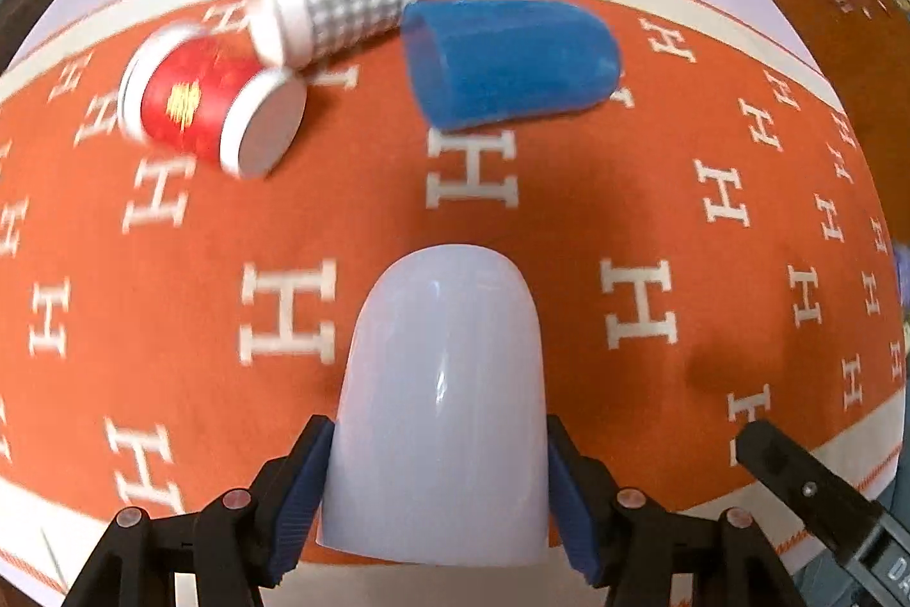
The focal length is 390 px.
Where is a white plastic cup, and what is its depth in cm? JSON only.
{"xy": [437, 465], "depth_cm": 8.7}
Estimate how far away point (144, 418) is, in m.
0.156
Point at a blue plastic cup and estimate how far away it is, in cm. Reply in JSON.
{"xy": [483, 61], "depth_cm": 14.2}
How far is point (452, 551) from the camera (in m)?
0.083
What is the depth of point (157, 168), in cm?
17.6
